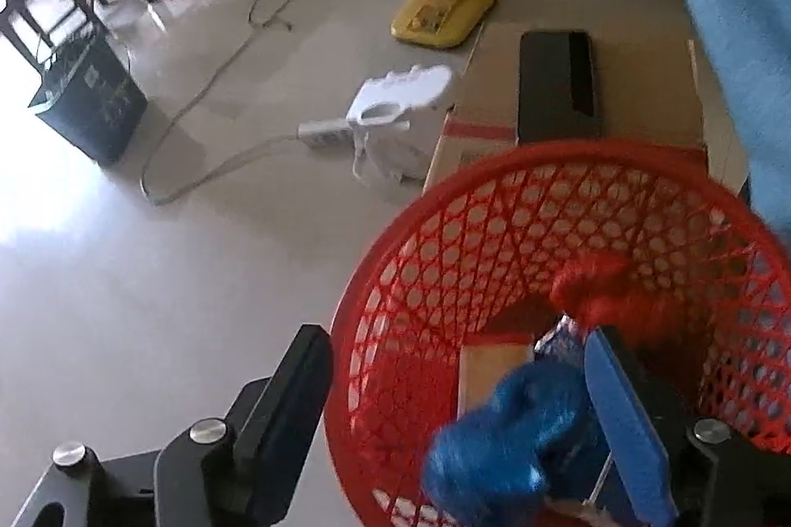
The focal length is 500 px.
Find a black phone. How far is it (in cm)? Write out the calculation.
Location: (558, 85)
Endpoints: (518, 88), (598, 82)
Apparent size = sqrt((598 - 518)^2 + (88 - 82)^2) = 80 px
True size ≈ 7.4 cm
Depth = focal length * true size / apparent size = 500 * 7.4 / 80 = 46.2 cm
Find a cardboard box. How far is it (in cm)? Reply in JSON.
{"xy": [643, 89], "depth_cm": 43.8}
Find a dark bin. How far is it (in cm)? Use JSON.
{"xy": [89, 93], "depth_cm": 103.5}
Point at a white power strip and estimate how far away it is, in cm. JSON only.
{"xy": [327, 135], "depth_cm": 102.3}
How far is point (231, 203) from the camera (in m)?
1.029
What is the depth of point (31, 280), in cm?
107.9
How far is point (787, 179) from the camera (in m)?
0.219
